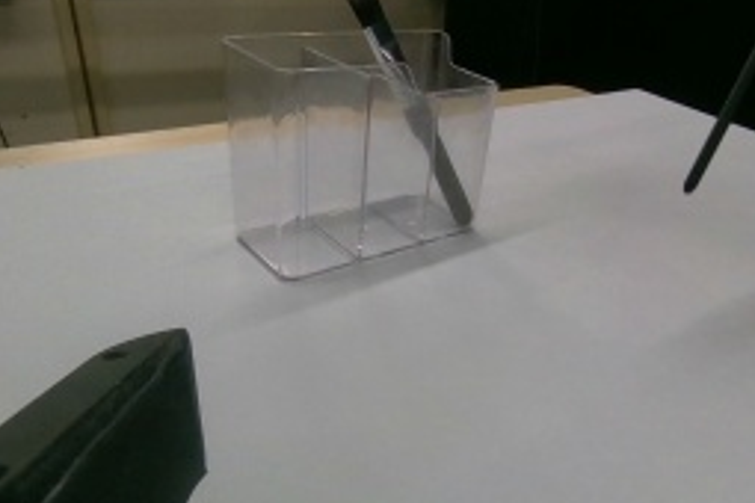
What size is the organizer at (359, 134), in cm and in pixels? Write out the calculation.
Physical size: about 13.1 cm
Opposite edges: (231, 157), (485, 146)
Size in the image = sqrt((485 - 231)^2 + (157 - 146)^2) = 254 px
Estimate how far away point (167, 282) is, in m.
0.298
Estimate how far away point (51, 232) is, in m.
0.325
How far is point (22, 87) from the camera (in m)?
1.272
